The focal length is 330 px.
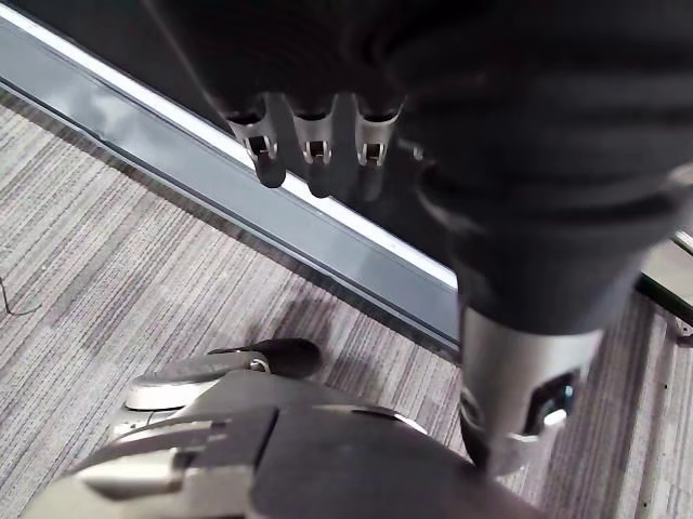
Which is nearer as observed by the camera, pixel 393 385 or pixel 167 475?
pixel 167 475

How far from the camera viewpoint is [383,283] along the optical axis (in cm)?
46.2

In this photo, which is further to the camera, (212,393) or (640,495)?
(640,495)

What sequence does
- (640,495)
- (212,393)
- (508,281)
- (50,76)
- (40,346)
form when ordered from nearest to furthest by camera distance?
1. (508,281)
2. (212,393)
3. (50,76)
4. (40,346)
5. (640,495)

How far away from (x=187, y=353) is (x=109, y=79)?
1.299 ft

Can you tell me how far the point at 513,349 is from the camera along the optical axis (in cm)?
7.3

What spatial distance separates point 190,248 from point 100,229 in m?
0.138

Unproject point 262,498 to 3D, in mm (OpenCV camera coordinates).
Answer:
(-26, 64, 91)

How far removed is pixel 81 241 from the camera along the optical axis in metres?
0.519

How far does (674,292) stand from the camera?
0.710 meters

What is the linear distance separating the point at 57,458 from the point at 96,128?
455 mm

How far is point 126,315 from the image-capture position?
19.96 inches

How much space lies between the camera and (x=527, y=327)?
0.225 ft

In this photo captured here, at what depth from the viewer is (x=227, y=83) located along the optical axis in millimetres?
87

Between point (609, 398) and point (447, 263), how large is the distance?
0.481 m

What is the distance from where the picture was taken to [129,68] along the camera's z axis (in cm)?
44.4

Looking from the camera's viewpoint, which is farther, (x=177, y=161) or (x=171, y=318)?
(x=171, y=318)

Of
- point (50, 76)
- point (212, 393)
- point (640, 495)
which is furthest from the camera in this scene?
point (640, 495)

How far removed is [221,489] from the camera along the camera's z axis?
0.096 m

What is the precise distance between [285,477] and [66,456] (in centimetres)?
54.9

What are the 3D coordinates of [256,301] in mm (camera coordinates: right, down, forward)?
(-168, 54, 553)

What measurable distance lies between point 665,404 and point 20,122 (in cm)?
133.0

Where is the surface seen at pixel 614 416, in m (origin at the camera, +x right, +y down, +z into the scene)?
(0.508, 0.291, 0.643)
